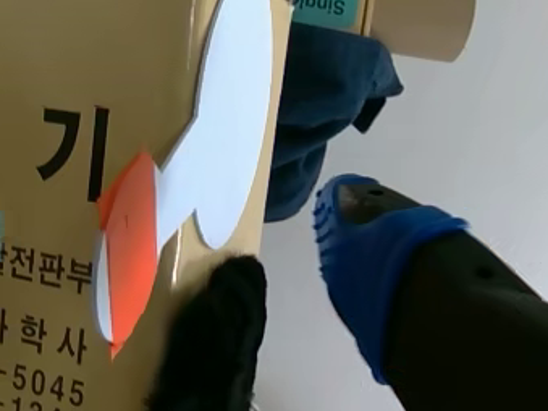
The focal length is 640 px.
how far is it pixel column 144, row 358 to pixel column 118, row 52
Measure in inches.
about 2.6 in
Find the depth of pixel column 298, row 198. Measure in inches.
about 27.1 in
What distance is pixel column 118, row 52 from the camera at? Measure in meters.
about 0.128 m
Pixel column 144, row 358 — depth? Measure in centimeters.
about 13.5 cm
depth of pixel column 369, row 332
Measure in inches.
about 4.5 in
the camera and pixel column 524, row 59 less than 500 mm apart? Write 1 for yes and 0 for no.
0
